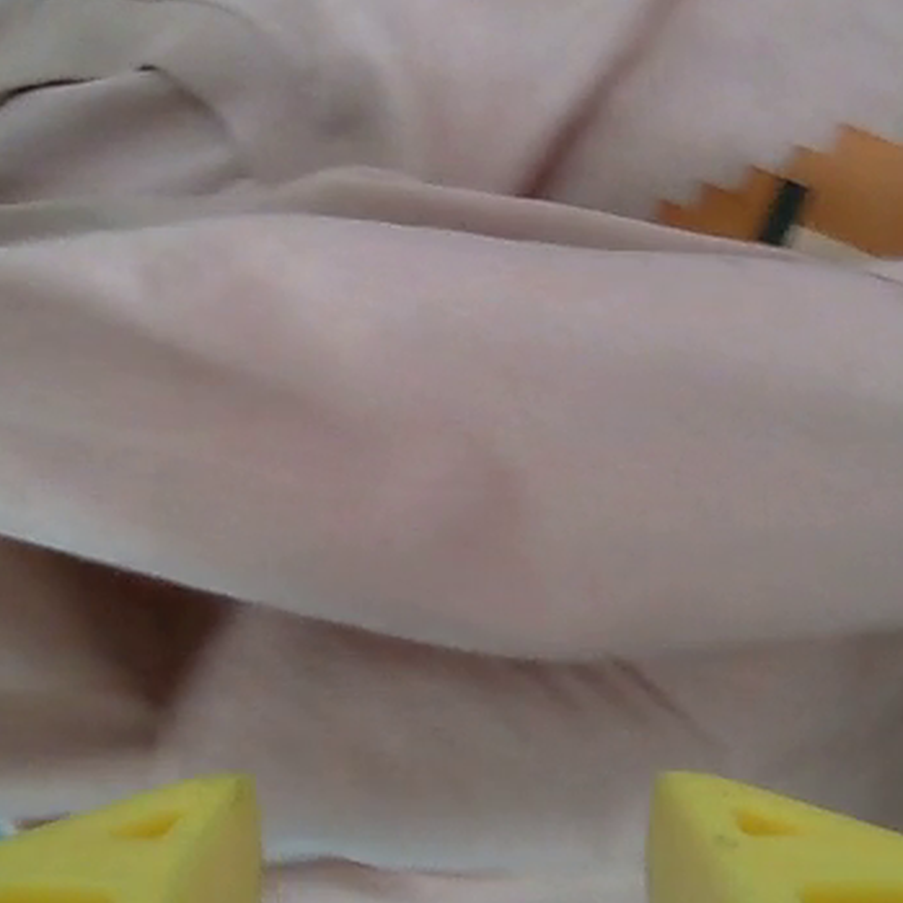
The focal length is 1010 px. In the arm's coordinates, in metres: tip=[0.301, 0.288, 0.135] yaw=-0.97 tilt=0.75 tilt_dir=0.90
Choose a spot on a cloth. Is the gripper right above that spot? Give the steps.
Cloth: pixel (267, 407)
Where the gripper would land: (559, 778)
Offset right in the picture ≈ -0.024 m
Offset up in the picture ≈ 0.043 m
Picture right, in the arm's axes = (cos(yaw), sin(yaw)) = (cos(-0.97), sin(-0.97)) = (0.565, -0.825)
Picture up, in the arm's axes = (-sin(yaw), cos(yaw)) = (0.825, 0.565)
Move = offset right * picture right + offset up * picture up = -0.024 * (0.565, -0.825) + 0.043 * (0.825, 0.565) = (0.022, 0.044) m
Goal = tip + move = (0.301, 0.288) + (0.022, 0.044) = (0.323, 0.332) m
Distance to move = sqrt(0.022^2 + 0.044^2) = 0.049 m
Lined up (within 0.02 m)? 0.049 >= 0.02, so no
